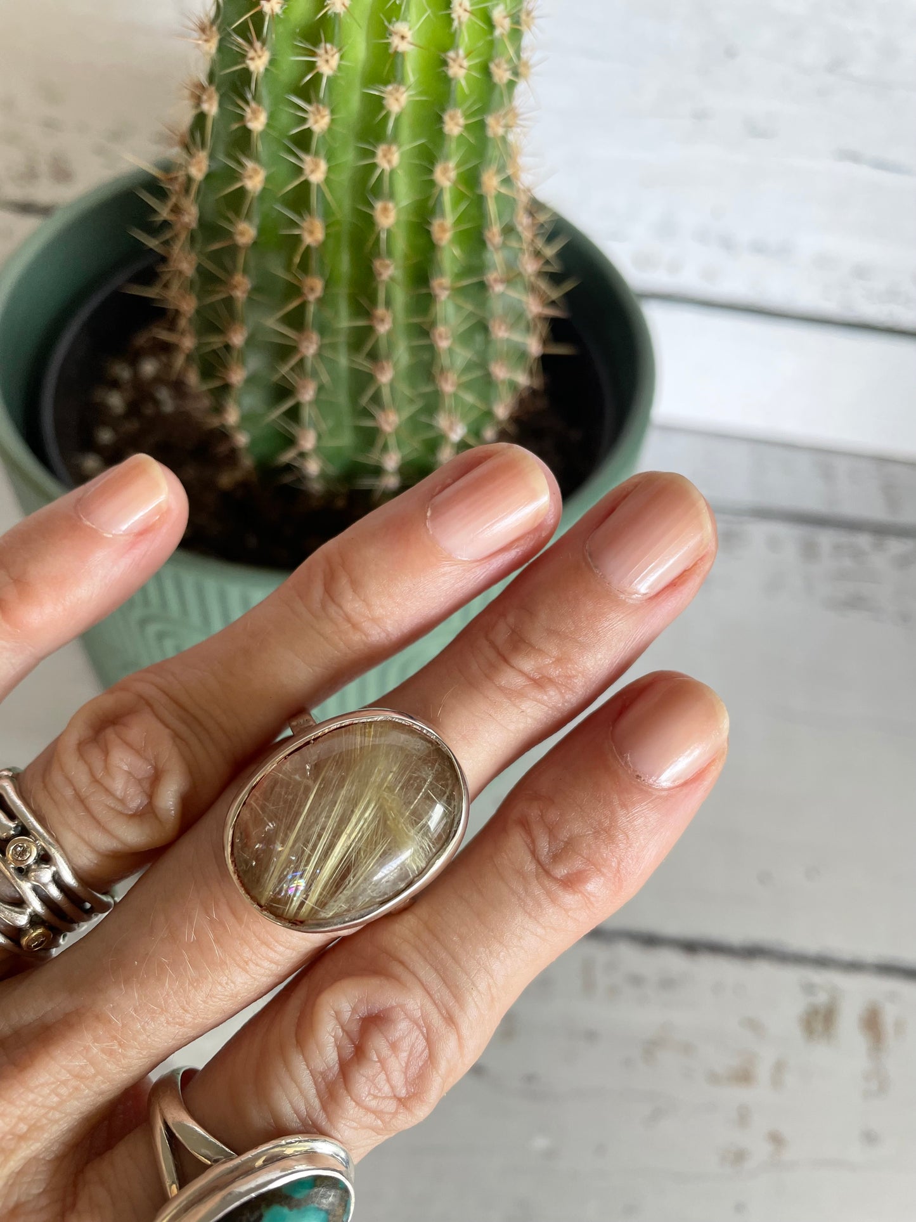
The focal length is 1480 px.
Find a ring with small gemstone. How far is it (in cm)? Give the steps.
Location: (347, 821)
Edge pixels: (242, 890), (452, 753)
Size in the image = sqrt((452 - 242)^2 + (890 - 753)^2) = 251 px
Real size ≈ 2.6 cm
Depth = focal length * real size / size in the image = 1480 * 2.6 / 251 = 15.3 cm
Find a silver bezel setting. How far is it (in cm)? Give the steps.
Location: (312, 736)
Edge pixels: (229, 870), (456, 758)
Size in the image = sqrt((456 - 229)^2 + (870 - 758)^2) = 253 px
Real size ≈ 2.7 cm
Depth = focal length * real size / size in the image = 1480 * 2.7 / 253 = 15.8 cm
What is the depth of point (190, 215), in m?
0.187
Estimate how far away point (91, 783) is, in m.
0.166
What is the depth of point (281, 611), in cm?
16.9
